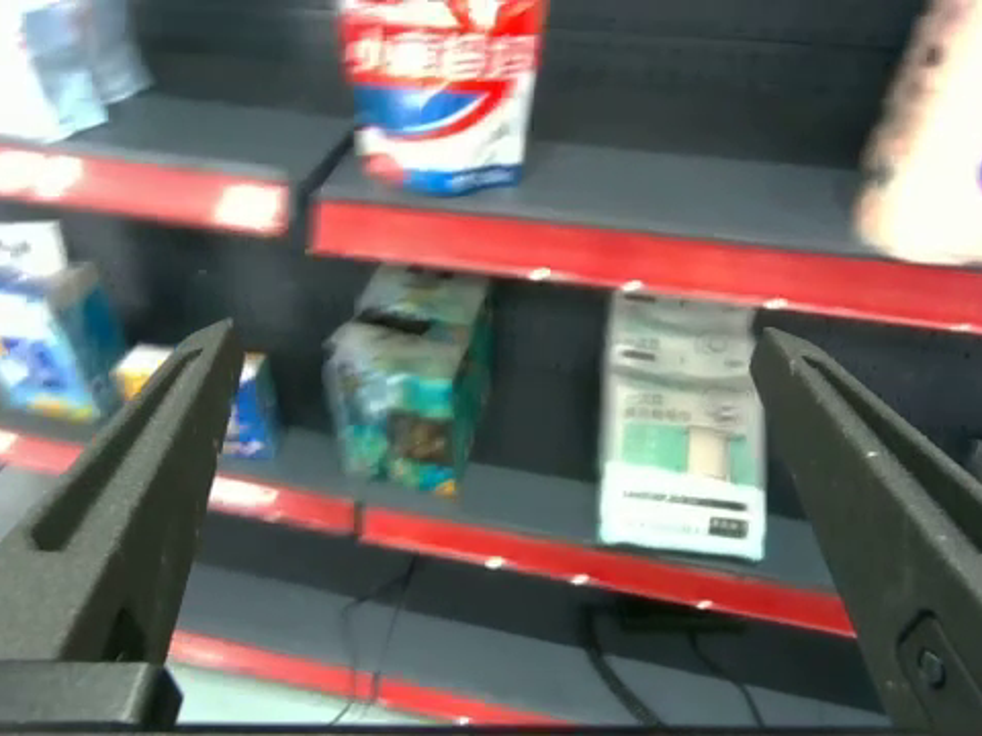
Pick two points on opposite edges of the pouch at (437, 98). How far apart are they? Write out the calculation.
True size ≈ 13.5 cm
Edge pixels: (354, 98), (530, 98)
Size in pixels = 530 - 354 = 176 px
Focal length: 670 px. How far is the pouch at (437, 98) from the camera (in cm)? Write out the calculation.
Distance = focal length × true size / size in pixels = 670 × 13.5 / 176 = 51.4 cm
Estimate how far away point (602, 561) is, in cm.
72.8
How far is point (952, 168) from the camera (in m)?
0.415
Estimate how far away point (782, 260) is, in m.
0.469
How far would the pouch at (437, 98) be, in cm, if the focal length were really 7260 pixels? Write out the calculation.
Distance = focal length × true size / size in pixels = 7260 × 13.5 / 176 = 556.9 cm
